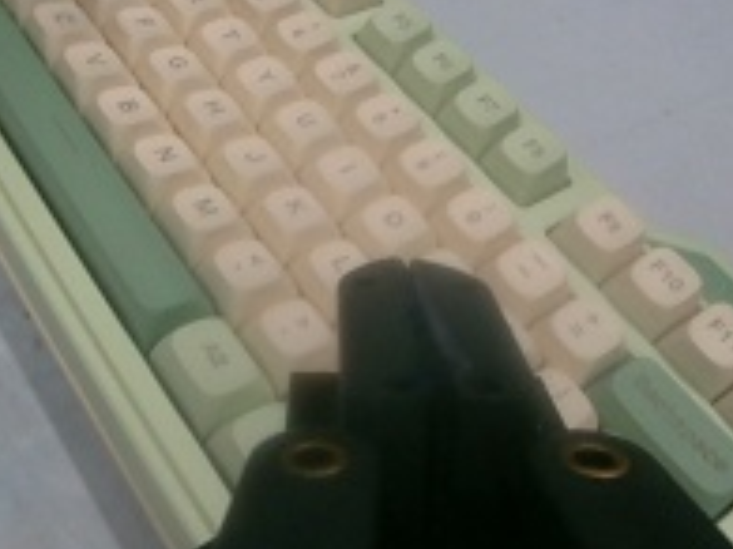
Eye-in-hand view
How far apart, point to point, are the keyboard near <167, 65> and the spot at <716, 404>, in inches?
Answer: 6.2 inches.
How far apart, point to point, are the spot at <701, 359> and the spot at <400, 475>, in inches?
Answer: 5.0 inches.
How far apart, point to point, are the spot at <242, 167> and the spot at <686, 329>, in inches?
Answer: 4.3 inches.
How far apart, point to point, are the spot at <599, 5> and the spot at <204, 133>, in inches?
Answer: 8.5 inches.
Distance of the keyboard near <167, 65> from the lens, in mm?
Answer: 215 millimeters.
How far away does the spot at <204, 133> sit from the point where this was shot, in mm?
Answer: 204 millimeters.
